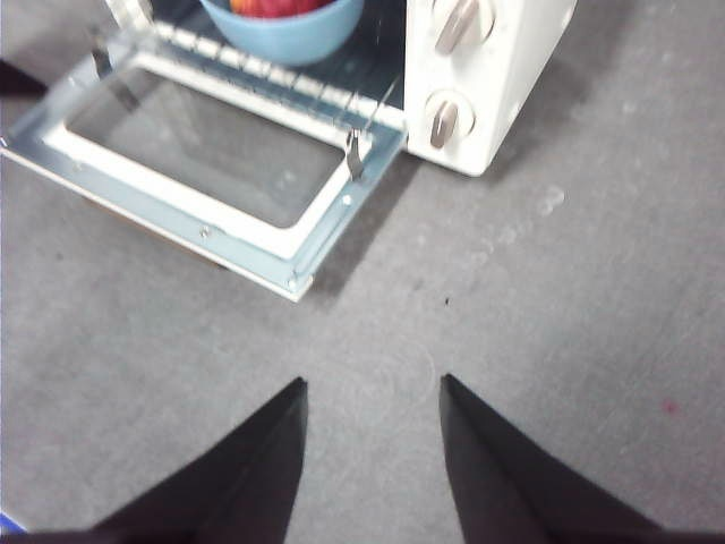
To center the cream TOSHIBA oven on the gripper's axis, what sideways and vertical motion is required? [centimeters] 11.5 centimetres to the left, then 0.3 centimetres up
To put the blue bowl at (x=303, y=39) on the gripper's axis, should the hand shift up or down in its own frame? up
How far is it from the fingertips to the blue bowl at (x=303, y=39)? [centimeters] 28.7 centimetres
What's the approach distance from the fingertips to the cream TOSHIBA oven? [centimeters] 35.2 centimetres
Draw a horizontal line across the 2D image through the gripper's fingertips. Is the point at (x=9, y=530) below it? yes
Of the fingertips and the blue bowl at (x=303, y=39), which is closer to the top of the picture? the blue bowl at (x=303, y=39)
